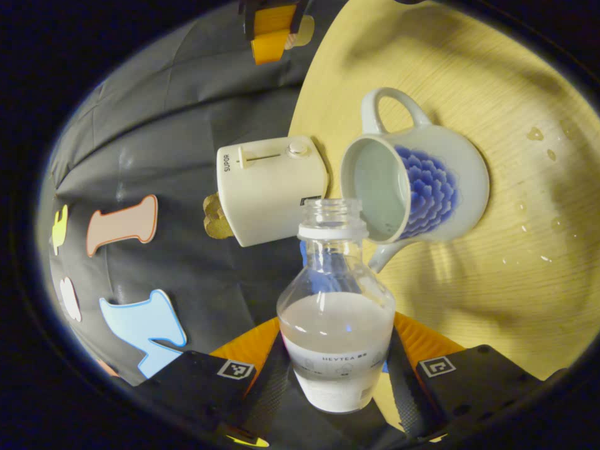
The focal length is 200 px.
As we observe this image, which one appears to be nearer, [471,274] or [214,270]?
[471,274]

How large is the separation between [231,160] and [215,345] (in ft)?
1.408

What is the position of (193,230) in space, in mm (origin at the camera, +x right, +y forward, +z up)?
(-252, 423, -14)

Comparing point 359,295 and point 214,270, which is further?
point 214,270

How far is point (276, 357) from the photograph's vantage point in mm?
83

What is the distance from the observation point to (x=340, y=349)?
0.074m

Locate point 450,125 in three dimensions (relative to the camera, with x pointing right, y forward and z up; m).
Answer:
(0.121, 0.111, 0.098)

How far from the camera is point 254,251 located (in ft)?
1.410

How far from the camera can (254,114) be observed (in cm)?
53.8

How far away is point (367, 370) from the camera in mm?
75

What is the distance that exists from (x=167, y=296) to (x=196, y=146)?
1.485 ft

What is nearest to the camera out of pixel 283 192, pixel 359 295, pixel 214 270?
pixel 359 295

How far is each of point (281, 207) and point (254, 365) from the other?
0.878ft

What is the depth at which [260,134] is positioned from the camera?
526 millimetres

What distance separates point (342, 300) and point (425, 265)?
0.448 ft

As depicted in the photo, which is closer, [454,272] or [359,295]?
[359,295]

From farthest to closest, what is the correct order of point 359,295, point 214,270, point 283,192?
point 214,270, point 283,192, point 359,295

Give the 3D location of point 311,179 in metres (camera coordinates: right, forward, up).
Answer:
(0.017, 0.305, 0.082)

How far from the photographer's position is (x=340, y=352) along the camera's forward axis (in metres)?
0.073

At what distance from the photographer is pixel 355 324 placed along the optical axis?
7.7cm

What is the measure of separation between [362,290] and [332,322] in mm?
22

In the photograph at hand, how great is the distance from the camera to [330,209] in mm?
93

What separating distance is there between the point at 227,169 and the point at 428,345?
1.046 feet
